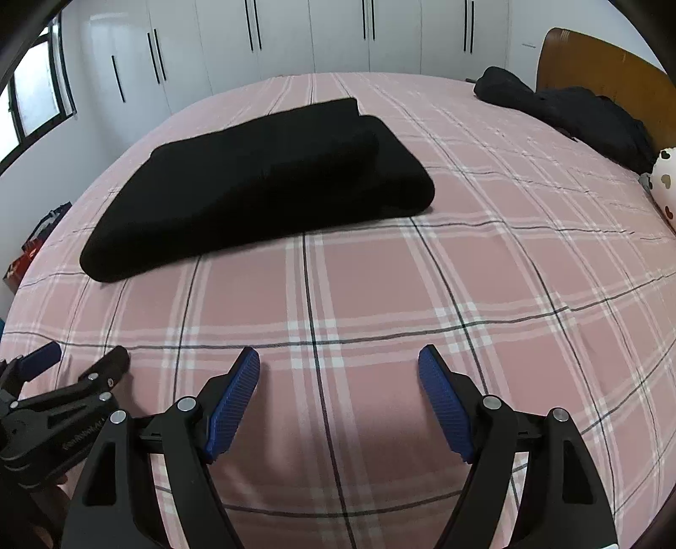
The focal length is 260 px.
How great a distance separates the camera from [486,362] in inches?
4.61

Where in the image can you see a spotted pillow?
[663,186]

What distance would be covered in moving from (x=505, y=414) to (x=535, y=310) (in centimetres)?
10.6

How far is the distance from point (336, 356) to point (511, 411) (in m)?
0.086

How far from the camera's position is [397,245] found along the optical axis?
0.562ft

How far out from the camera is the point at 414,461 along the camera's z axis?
0.091 m

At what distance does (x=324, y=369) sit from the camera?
122 mm

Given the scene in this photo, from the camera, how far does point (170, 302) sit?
15.0 centimetres

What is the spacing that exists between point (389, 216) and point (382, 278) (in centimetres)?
5.9

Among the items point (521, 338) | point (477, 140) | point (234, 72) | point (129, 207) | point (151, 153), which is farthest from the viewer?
point (234, 72)

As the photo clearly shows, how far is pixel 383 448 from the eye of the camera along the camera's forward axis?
9.7 centimetres

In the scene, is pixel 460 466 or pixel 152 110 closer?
pixel 460 466

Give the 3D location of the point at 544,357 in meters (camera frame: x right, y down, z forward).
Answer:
(0.123, 0.046, 0.113)

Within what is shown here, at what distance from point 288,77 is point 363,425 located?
116.5 cm

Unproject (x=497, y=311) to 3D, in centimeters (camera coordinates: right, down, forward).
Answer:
(9.6, 1.8, 13.6)

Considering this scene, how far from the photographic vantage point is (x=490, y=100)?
51.9 centimetres

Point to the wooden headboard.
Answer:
[608, 72]

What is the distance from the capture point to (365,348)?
12.8cm

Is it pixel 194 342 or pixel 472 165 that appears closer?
pixel 194 342
